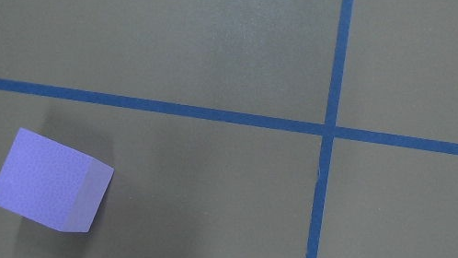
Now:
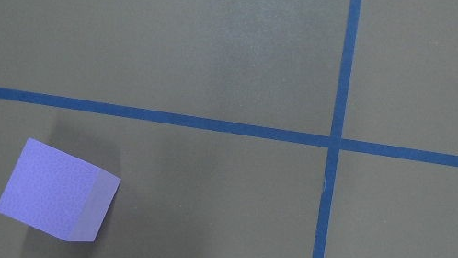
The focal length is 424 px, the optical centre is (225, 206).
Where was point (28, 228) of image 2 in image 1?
[22, 219]
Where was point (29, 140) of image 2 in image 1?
[21, 130]
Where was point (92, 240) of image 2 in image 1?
[86, 230]
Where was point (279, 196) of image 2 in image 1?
[273, 185]
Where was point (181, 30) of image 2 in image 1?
[173, 18]
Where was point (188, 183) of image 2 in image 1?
[182, 173]
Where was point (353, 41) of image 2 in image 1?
[347, 27]
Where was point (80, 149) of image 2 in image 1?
[73, 139]
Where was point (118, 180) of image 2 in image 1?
[111, 170]
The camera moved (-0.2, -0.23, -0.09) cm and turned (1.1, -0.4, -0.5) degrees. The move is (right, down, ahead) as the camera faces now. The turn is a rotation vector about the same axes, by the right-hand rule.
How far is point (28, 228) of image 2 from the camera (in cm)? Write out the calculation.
Same point in image 1: (22, 219)
Lens distortion: small
With the camera's turn undone = (22, 219) rotated by (-1.1, 0.4, 0.5) degrees = (25, 225)
Shift in x = 25 − 28 = -3 px, too small to triangulate
Depth ≈ 37.6 cm
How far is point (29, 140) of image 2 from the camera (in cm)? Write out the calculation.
Same point in image 1: (21, 130)
Lens distortion: small
With the camera's turn undone = (21, 130) rotated by (-1.1, 0.4, 0.5) degrees = (26, 137)
Shift in x = 26 − 29 = -3 px, too small to triangulate
Depth ≈ 32.1 cm
